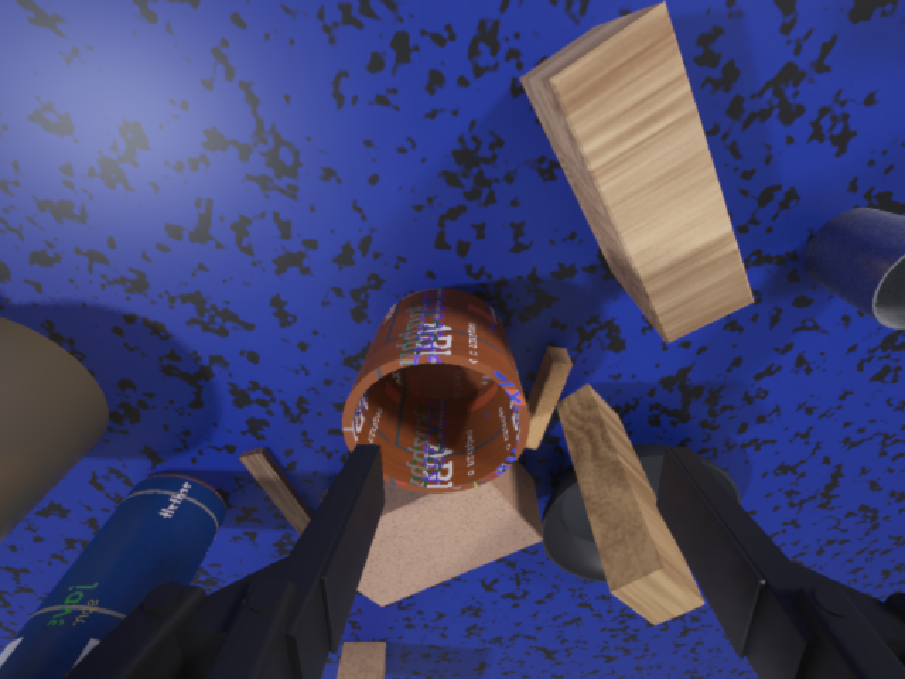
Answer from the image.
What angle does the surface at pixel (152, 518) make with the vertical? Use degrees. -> 0
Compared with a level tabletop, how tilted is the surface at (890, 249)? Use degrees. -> 89
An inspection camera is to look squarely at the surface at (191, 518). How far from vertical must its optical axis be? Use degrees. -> 90
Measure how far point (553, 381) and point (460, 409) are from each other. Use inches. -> 1.9
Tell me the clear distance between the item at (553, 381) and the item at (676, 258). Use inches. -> 1.7
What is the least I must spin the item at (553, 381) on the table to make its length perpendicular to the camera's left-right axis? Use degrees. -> 10
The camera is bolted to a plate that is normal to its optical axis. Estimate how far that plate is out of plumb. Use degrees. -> 59
